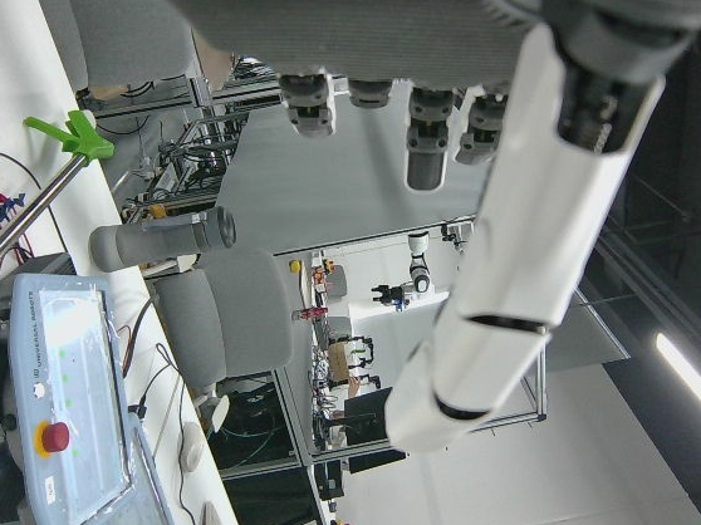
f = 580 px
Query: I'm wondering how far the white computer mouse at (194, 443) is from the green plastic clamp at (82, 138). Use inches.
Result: Roughly 27.2 inches
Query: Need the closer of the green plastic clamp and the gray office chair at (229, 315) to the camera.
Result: The green plastic clamp
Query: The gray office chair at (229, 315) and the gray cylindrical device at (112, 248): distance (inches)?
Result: Roughly 42.5 inches
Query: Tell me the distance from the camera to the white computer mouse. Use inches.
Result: Roughly 47.8 inches
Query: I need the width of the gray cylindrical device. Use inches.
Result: Roughly 2.5 inches
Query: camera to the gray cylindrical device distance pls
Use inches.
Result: Roughly 38.0 inches
